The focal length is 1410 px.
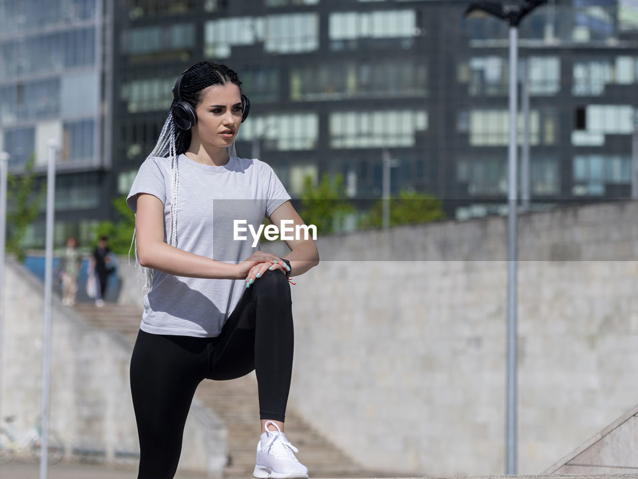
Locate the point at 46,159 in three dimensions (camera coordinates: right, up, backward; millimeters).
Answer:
(-15308, 4482, -79652)

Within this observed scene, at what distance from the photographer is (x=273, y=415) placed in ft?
17.9

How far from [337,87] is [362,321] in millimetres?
45495

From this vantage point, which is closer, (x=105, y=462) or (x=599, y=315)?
(x=599, y=315)

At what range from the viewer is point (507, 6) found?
230ft

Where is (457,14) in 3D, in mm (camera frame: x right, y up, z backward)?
(7195, 11638, -73071)

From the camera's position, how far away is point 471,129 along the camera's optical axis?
72.4 metres

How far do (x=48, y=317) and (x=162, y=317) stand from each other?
26.3 meters

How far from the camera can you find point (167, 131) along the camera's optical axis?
610 cm

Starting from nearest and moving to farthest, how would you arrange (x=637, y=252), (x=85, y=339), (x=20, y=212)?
(x=637, y=252) → (x=85, y=339) → (x=20, y=212)

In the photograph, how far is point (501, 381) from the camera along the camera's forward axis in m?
26.1

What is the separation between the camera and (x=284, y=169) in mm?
75826

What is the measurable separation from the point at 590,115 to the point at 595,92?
123 centimetres

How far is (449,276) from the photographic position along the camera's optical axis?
27595 millimetres

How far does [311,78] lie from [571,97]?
13887 mm

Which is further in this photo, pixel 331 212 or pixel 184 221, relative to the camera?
pixel 331 212

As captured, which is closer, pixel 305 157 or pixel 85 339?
pixel 85 339

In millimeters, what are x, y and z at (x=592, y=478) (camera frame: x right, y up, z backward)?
(1165, -1018, -6006)

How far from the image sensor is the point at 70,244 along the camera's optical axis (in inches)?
1506

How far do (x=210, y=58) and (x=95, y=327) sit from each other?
142 feet

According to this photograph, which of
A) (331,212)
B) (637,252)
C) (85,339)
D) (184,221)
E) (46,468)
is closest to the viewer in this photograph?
(184,221)

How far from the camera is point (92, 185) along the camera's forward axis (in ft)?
261

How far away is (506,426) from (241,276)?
1732 centimetres
